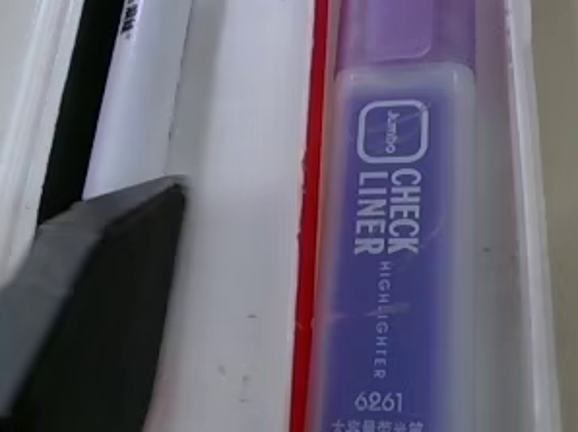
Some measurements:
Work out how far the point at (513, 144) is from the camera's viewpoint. 13.9 cm.
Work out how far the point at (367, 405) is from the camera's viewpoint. 11.6 cm.
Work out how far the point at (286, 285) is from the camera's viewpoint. 14.3 cm.
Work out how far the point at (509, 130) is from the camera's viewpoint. 14.1 cm.
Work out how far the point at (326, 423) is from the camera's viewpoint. 11.8 cm.
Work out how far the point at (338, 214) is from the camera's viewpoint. 12.8 cm.
